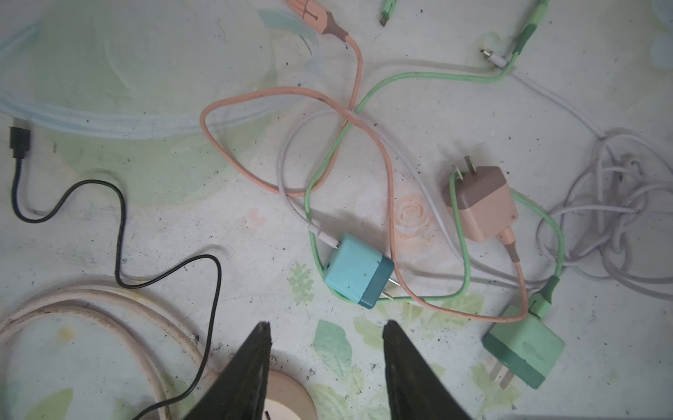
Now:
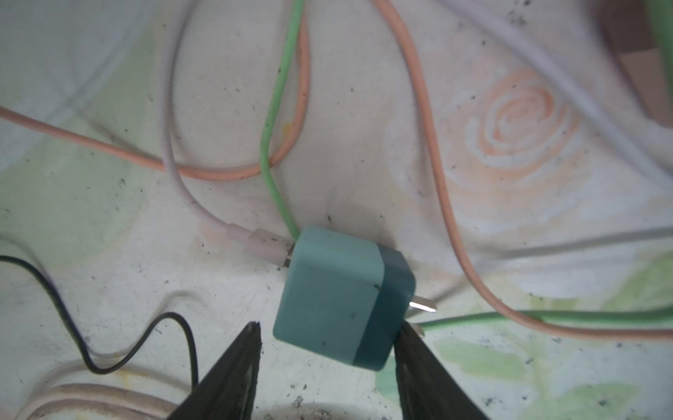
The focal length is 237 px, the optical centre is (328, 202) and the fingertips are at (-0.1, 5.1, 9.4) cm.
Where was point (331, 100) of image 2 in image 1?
[339, 177]
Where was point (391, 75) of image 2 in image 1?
[366, 177]
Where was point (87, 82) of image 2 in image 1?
[228, 121]
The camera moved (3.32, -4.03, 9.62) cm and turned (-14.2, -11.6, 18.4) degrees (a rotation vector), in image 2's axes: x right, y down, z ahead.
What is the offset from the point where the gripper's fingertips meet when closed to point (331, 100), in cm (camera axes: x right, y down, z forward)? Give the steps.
Match in image 1: (339, 177)
Lens distortion: small
With the camera's turn undone = (339, 177) rotated by (14.2, 11.6, -18.4) degrees = (370, 103)
Shift in x = 370 - 331 = 39 px
Pixels from centre = 370 - 328 = 42 px
Depth = (focal length * move right - pixels from centre * move ahead) / shift = (237 * 3.32 - 42 * 9.62) / 39 = (786.84 - 404.04) / 39 = 382.8 / 39 = 9.8 cm
Right of the camera ~ 0.1 cm
Down from the camera ~ -3.9 cm
From the fingertips = (right, down, depth) - fingertips = (0.1, -3.9, 9.8) - (-0.1, 5.1, 9.4) = (0.2, -9.0, 0.4) cm
If I closed now, would that point be between the fingertips? no
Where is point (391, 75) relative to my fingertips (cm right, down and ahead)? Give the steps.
Match in image 1: (366, 177)
Lens distortion: small, but non-square pixels can throw off triangulation
Estimated depth ~ 8.8 cm
Right of the camera ~ 2.3 cm
Down from the camera ~ -4.4 cm
From the fingertips = (right, down, depth) - fingertips = (2.3, -4.4, 8.8) - (-0.1, 5.1, 9.4) = (2.4, -9.5, -0.6) cm
If I closed now, would that point be between the fingertips? no
